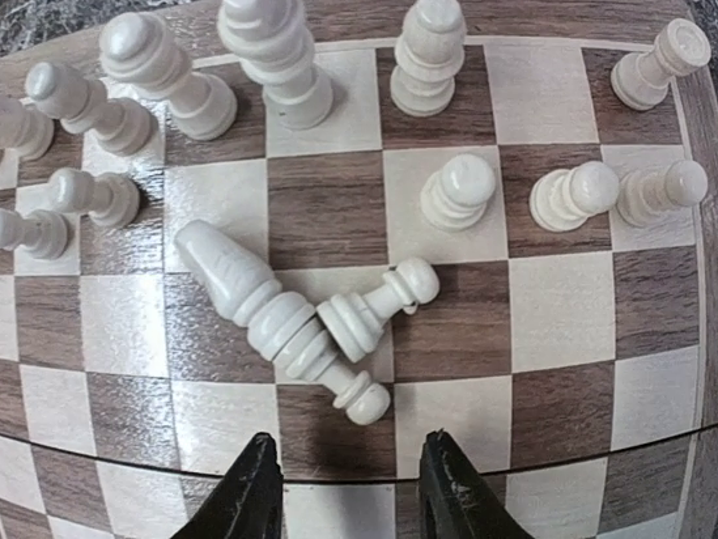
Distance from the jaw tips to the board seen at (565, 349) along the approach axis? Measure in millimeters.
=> 19 millimeters from the fingertips.
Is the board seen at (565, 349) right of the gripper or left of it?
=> right
